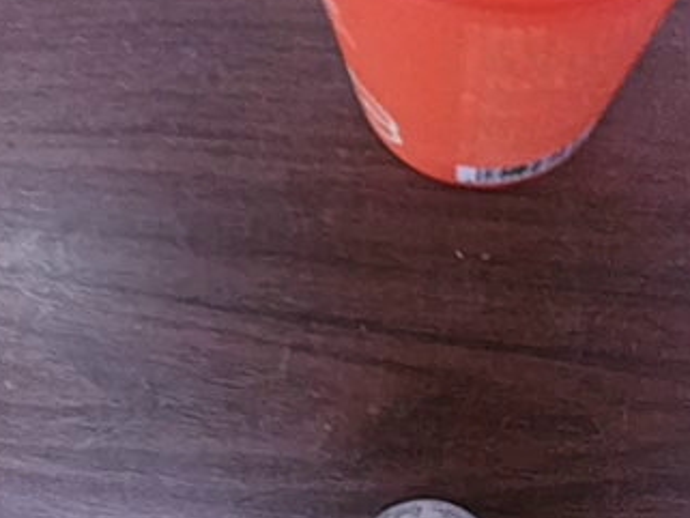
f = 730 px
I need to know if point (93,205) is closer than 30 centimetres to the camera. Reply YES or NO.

YES

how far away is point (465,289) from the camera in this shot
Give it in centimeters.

14.6

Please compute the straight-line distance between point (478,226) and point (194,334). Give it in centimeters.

6.3

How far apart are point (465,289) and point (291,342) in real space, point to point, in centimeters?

3.7

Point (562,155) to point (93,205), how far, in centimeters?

10.2

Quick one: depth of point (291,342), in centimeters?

14.9

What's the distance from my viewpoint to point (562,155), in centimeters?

13.4

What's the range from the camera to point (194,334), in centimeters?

15.2

